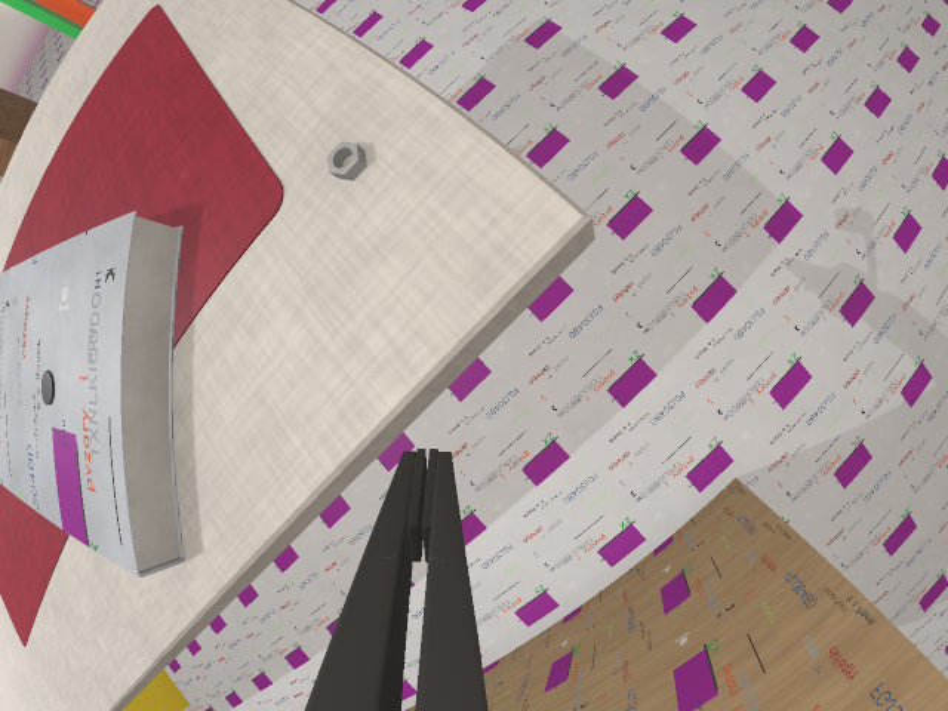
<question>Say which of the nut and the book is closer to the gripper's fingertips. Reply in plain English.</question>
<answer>The nut is nearest.</answer>
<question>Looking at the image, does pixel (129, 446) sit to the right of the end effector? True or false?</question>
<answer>false</answer>
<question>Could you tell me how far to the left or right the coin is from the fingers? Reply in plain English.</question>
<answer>My estimate is 21.9 centimeters to the left.</answer>
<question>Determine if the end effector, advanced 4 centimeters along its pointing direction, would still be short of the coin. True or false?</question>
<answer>true</answer>
